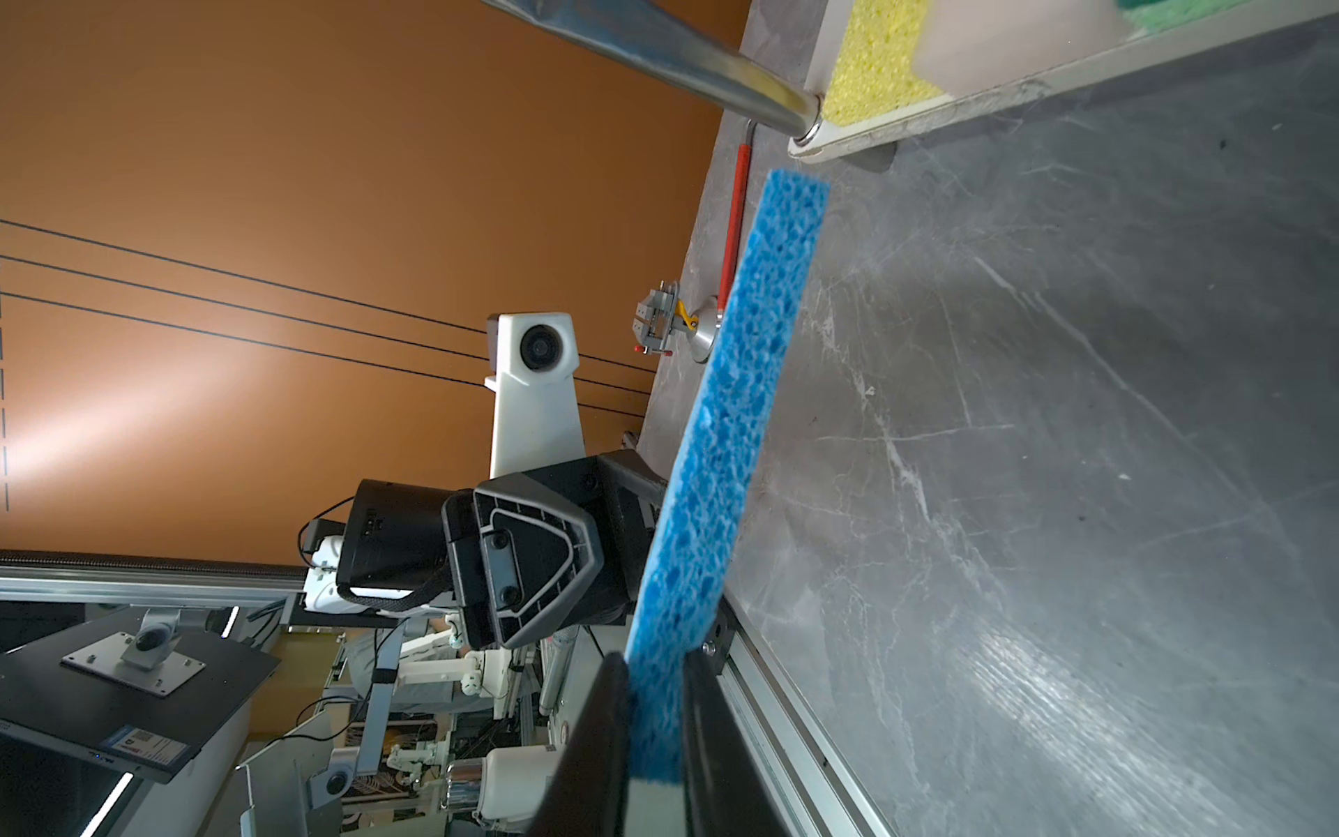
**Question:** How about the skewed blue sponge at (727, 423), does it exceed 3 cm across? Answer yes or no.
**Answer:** No.

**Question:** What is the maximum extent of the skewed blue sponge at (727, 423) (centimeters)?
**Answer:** Probably 12.2 cm.

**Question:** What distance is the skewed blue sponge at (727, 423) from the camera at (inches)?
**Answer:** The skewed blue sponge at (727, 423) sits about 3.9 in away.

